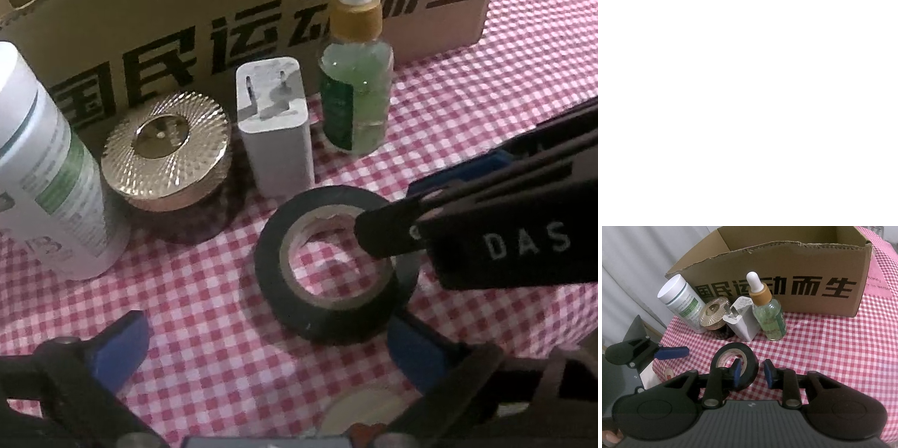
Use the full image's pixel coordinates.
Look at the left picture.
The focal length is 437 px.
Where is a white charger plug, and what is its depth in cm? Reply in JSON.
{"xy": [274, 127], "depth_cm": 16.6}
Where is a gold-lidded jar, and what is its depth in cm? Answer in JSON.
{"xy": [171, 159], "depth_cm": 17.1}
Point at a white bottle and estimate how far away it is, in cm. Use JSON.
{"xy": [13, 156], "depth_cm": 12.6}
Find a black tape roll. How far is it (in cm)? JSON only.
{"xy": [335, 267], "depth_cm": 18.3}
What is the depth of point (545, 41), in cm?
24.7
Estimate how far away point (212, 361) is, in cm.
17.1
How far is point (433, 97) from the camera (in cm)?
22.7
